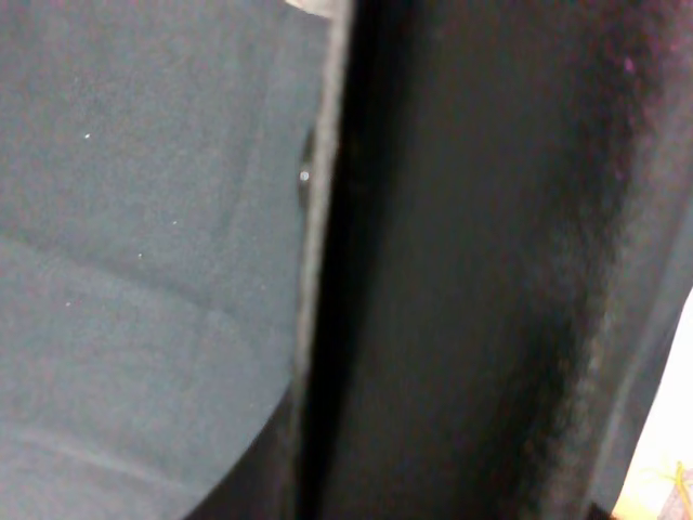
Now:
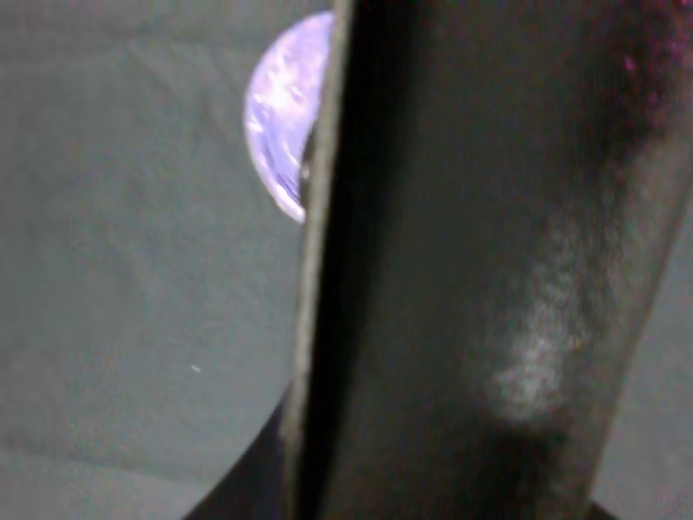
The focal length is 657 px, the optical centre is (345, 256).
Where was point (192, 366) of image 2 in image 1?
[88, 138]
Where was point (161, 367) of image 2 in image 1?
[51, 131]
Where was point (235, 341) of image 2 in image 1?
[144, 121]
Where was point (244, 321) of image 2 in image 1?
[158, 99]
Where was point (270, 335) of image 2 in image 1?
[185, 123]
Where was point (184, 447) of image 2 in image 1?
[65, 226]
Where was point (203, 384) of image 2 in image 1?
[97, 160]
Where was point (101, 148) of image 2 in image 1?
out of view
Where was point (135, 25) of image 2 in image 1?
out of view
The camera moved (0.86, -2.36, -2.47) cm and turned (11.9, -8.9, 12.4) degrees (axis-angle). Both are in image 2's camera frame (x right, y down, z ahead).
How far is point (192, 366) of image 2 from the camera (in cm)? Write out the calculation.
Same point in image 1: (88, 138)
Lens distortion: small
Without the rotation = (88, 138) rotated by (-11.9, 8.9, -12.4) degrees = (197, 321)
Disparity in y = 321 − 366 = -45 px
Pixels from centre = 321 − 256 = 65 px
Depth = (focal length × move down − pixels from centre × move ahead) / disparity = (657 × (-2.36) − 65 × (-2.47)) / (-45) = (-1550.52 − (-160.55)) / (-45) = -1389.97 / (-45) = 30.9 cm
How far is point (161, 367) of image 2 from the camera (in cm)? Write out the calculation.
Same point in image 1: (51, 131)
Lens distortion: small
Without the rotation = (51, 131) rotated by (-11.9, 8.9, -12.4) degrees = (164, 322)
Disparity in y = 322 − 367 = -45 px
Pixels from centre = 322 − 256 = 66 px
Depth = (focal length × move down − pixels from centre × move ahead) / disparity = (657 × (-2.36) − 66 × (-2.47)) / (-45) = (-1550.52 − (-163.02)) / (-45) = -1387.5 / (-45) = 30.8 cm
